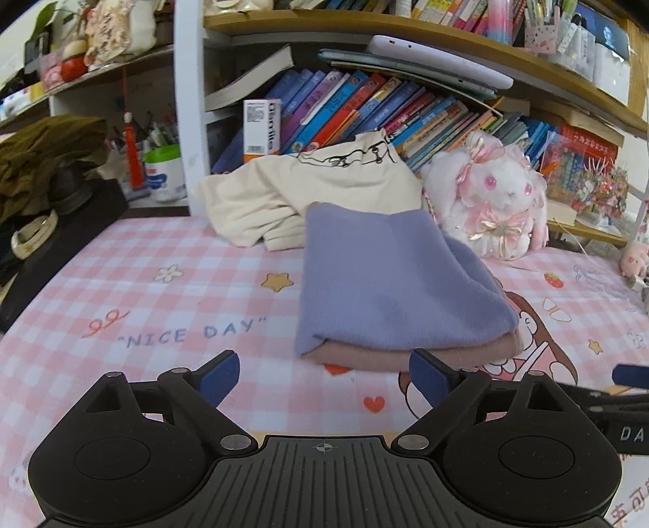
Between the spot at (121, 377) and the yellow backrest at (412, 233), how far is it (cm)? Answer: not visible
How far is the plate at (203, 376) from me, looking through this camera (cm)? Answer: not found
